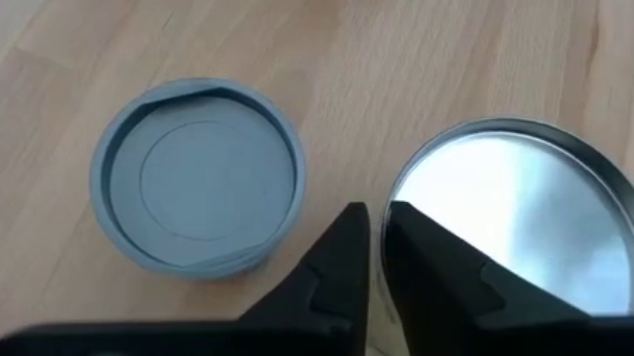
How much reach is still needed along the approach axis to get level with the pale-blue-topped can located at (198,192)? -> 4 cm
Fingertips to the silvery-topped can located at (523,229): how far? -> 4 cm
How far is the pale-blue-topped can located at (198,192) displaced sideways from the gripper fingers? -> 6 cm to the left
